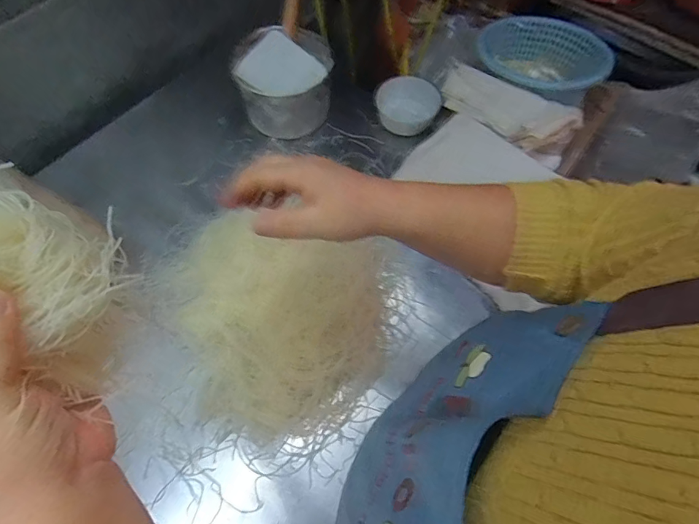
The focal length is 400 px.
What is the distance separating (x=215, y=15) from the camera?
774mm

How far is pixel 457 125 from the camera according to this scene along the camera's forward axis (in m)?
0.741

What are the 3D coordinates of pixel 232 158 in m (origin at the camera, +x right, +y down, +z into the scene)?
(-0.222, -0.196, 0.755)

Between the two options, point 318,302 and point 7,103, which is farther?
point 7,103

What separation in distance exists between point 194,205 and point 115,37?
15.09 inches

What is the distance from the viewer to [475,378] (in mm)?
268

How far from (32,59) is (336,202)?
0.746 meters

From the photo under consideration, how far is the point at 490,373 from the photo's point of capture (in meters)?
0.260

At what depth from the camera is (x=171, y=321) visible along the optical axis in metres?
0.591

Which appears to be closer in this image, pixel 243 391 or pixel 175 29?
pixel 243 391

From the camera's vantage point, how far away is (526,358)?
0.246 meters

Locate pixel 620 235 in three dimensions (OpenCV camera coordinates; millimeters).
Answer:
(187, -18, 285)

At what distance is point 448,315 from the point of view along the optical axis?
618 mm

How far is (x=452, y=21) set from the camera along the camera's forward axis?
0.959 metres

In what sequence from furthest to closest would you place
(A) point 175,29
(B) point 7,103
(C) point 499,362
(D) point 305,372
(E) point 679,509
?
(A) point 175,29 → (B) point 7,103 → (D) point 305,372 → (C) point 499,362 → (E) point 679,509

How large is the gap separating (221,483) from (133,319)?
287 millimetres

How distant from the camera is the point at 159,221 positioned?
67.4cm

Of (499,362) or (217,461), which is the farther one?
(217,461)

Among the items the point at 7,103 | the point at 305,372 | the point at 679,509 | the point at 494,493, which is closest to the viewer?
the point at 679,509

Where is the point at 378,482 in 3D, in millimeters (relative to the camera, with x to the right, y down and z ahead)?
(20, 157, 288)

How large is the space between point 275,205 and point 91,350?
1.495 feet

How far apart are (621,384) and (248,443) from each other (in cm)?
47.6

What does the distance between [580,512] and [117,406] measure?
58.7 centimetres
